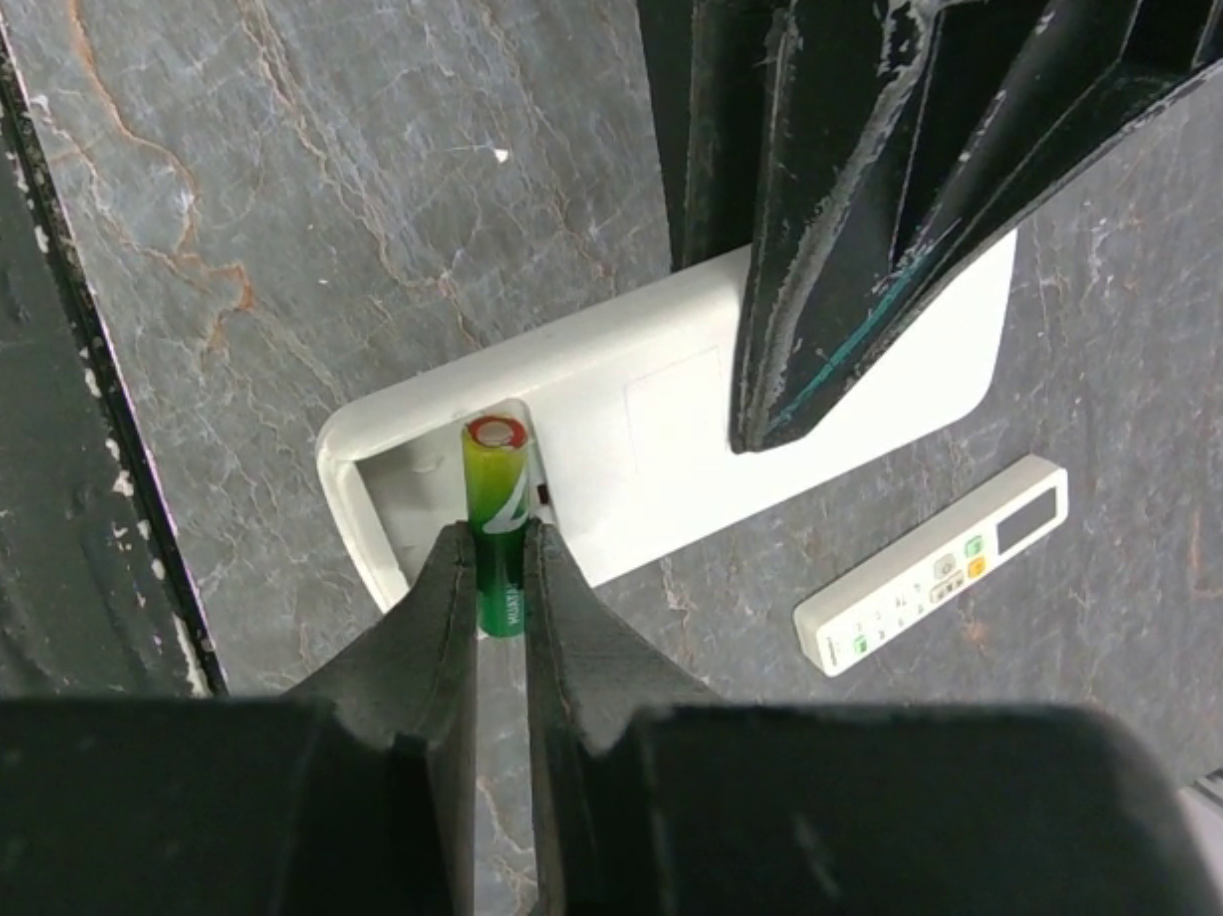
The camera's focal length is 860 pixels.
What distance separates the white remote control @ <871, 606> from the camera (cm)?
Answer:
Relative to the camera, the white remote control @ <871, 606> sits at a depth of 39.1 cm.
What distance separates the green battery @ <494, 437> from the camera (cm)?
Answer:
Relative to the camera, the green battery @ <494, 437> sits at a depth of 13.1 cm.
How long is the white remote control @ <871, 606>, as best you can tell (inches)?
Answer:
A ruler laid along the white remote control @ <871, 606> would read about 6.1 in.
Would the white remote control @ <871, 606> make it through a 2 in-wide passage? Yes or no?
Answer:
Yes
